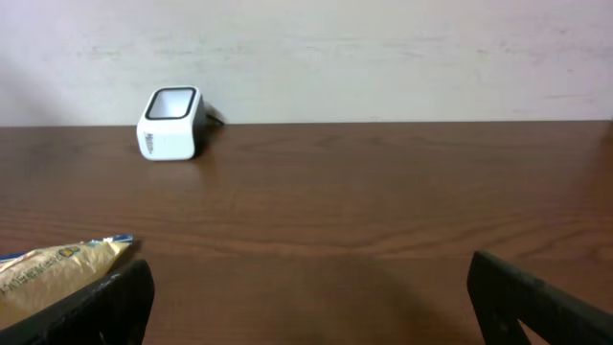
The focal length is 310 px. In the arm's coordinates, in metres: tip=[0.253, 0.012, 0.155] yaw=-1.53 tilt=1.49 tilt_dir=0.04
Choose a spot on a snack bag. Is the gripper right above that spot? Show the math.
Snack bag: at (45, 273)
Spot straight below the gripper: below the picture
Gap right in the picture ≈ -0.218 m
Gap up in the picture ≈ 0.112 m
Picture right, in the arm's axes = (cos(yaw), sin(yaw)) = (cos(-1.53), sin(-1.53)) = (0.041, -0.999)
Picture up, in the arm's axes = (-sin(yaw), cos(yaw)) = (0.999, 0.041)
Move = gap right × picture right + gap up × picture up = -0.218 × (0.041, -0.999) + 0.112 × (0.999, 0.041) = (0.103, 0.222) m
Target = tip + move = (0.253, 0.012) + (0.103, 0.222) = (0.356, 0.234) m
Distance to move = √(0.103² + 0.222²) = 0.245 m
Lined up (within 0.02 m)? 0.245 ≥ 0.02, so no
